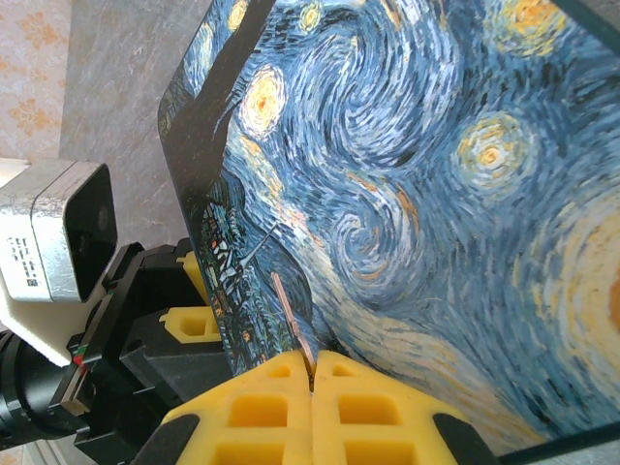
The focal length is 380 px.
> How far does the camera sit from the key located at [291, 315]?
I'd say 105 millimetres.
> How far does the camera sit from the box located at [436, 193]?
I'd say 78 millimetres.
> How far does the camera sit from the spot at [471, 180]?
I'd say 73 millimetres.
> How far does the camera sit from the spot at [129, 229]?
I'd say 380 millimetres.
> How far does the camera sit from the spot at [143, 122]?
I'd say 372 millimetres.
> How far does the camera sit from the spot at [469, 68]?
I'd say 75 millimetres.
